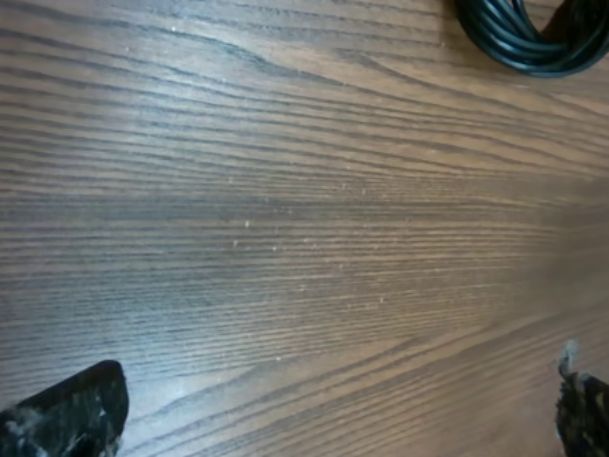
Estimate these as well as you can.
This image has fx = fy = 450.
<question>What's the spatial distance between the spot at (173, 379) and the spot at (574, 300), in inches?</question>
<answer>12.4</answer>
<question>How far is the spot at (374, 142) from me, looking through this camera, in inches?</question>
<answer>9.1</answer>
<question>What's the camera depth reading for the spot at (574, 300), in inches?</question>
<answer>13.8</answer>
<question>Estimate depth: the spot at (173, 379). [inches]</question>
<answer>8.9</answer>
